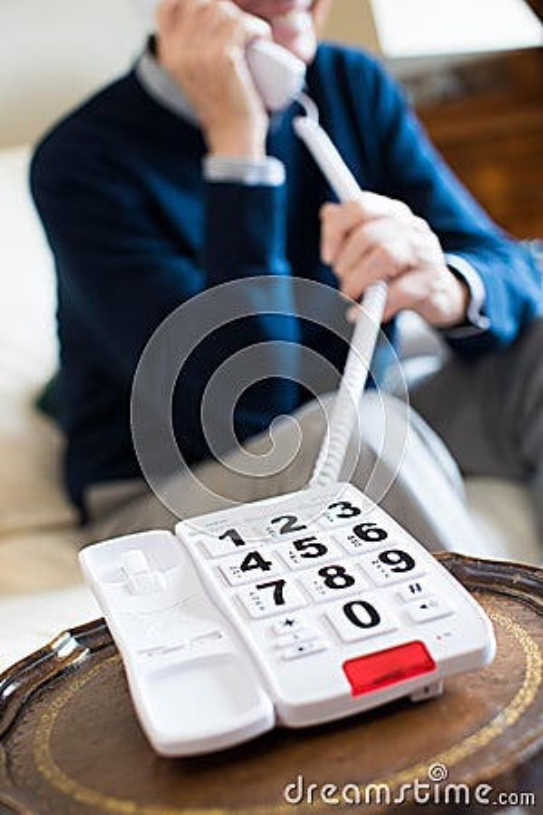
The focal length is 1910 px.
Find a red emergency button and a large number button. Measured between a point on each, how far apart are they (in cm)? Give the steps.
Red emergency button: pixel (388, 667), depth ≈ 93.7 cm
Large number button: pixel (361, 620), depth ≈ 96.0 cm
Difference across the image ≈ 2.4 cm
Depth difference = 96.0 − 93.7 = 2.3 cm
Distance = √(difference across the image² + depth difference²) = √(2.4² + 2.3²) = 3.3 cm
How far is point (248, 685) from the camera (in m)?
0.937
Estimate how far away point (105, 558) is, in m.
1.042
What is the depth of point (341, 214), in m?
1.305
